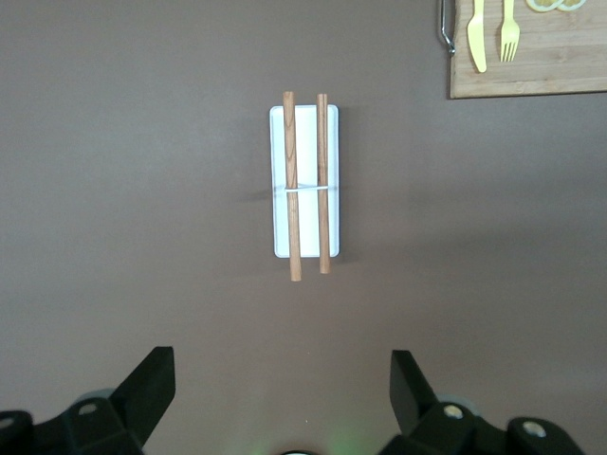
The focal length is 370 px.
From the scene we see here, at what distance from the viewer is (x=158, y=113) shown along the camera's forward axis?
0.572 meters

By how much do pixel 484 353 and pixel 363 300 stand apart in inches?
9.38

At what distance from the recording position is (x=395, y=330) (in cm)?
63.9

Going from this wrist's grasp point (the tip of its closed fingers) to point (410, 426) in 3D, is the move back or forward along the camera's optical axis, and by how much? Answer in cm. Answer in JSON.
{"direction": "back", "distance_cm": 4.5}

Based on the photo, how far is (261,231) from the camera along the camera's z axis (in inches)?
23.90

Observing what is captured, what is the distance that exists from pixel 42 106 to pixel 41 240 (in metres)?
0.216

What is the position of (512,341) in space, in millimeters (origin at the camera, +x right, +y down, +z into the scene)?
(363, 194, 642)

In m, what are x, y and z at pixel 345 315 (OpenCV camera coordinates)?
(0.068, 0.144, 0.634)

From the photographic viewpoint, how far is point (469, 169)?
0.589 m

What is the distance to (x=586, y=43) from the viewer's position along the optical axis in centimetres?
54.9

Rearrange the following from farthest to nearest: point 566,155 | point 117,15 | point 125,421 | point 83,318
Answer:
point 83,318 → point 566,155 → point 117,15 → point 125,421

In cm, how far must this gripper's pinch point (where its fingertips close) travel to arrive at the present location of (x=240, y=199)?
45.8

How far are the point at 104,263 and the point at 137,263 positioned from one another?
5.6cm

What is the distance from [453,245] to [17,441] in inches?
23.99

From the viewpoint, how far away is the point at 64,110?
1.872 ft

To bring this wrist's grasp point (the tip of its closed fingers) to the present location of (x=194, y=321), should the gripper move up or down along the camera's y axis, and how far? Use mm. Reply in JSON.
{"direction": "down", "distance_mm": 94}

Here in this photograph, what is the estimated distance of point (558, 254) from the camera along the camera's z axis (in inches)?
24.17

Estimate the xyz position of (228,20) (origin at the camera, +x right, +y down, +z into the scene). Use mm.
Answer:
(-118, -318, 548)

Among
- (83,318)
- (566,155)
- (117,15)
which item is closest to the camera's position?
(117,15)

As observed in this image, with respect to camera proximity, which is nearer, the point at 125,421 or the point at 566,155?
the point at 125,421

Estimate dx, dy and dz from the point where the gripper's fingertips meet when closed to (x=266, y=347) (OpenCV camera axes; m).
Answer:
(-0.059, 0.141, 0.480)

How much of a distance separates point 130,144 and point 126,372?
0.398 meters

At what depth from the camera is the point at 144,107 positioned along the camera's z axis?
57.0cm

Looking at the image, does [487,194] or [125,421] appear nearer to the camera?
[125,421]

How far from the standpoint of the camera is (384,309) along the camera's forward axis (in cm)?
63.2

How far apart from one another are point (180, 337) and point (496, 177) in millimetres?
596
